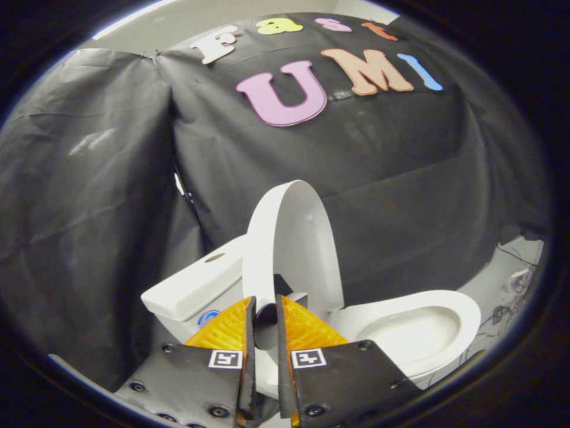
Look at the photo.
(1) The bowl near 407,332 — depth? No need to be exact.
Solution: approx. 30 centimeters
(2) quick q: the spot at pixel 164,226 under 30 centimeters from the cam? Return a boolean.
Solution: false
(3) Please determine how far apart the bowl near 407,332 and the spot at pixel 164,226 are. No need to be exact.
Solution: approx. 74 centimeters
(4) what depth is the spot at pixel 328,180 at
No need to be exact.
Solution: approx. 63 centimeters
